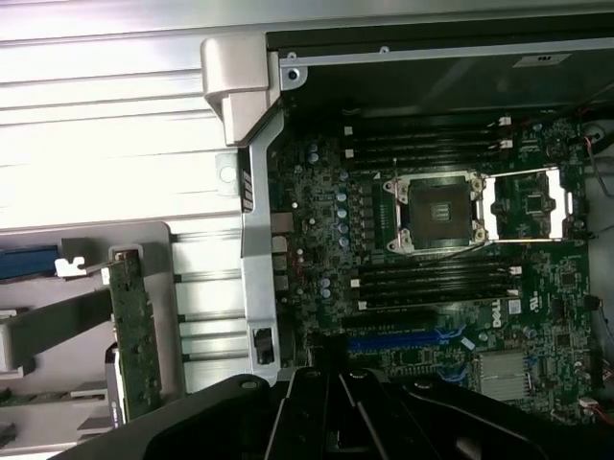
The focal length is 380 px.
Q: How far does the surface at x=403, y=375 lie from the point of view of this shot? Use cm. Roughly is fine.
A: 36 cm
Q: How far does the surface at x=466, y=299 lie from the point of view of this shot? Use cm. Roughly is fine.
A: 35 cm
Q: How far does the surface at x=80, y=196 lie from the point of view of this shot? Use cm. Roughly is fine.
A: 37 cm
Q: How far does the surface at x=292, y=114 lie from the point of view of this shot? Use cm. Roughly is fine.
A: 32 cm
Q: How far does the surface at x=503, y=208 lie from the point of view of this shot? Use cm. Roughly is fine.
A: 35 cm
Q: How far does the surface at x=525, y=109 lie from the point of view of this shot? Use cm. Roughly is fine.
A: 35 cm
